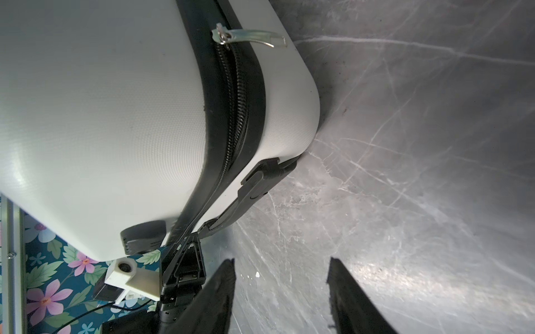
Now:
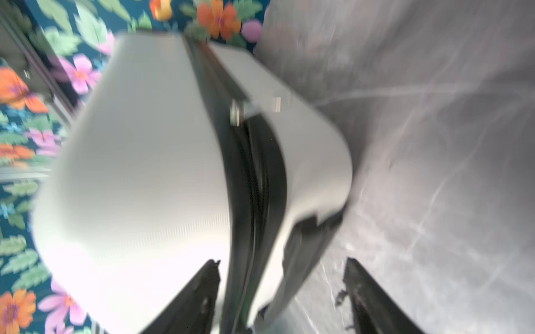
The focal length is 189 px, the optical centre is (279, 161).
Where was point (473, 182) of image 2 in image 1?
[403, 125]
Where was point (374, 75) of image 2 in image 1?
[346, 20]
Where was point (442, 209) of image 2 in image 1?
[377, 147]
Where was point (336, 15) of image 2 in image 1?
out of view
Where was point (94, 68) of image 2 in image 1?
out of view
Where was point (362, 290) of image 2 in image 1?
on the gripper
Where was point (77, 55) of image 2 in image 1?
out of view
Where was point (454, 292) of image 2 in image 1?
[371, 210]
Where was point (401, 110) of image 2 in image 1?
[363, 58]
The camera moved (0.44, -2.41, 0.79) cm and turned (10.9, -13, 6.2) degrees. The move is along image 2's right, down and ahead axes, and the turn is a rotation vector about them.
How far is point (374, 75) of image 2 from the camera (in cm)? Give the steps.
Match in image 1: (346, 20)
Lens distortion: small, but non-square pixels can throw off triangulation
Depth by eye ~ 16.8 cm
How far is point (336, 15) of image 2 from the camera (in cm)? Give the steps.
Match in image 1: out of view, so can't triangulate
Depth by eye ~ 20.2 cm
